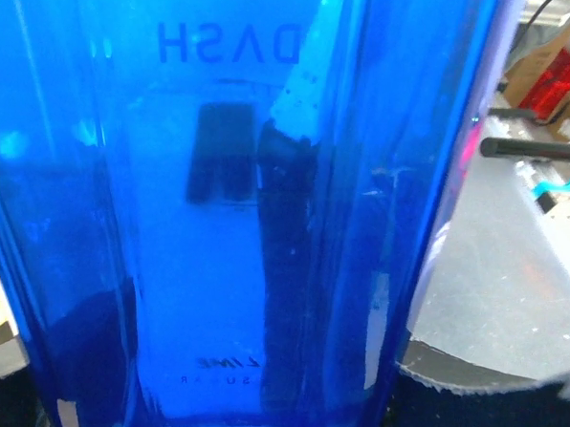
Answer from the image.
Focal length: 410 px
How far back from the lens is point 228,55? 2.1 in.
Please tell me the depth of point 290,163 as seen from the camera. 2.4 in.
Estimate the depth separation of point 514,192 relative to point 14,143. 26.8 in.
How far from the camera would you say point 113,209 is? 2.4 in.
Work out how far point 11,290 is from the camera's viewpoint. 2.5 in.
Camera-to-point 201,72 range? 2.1 in.
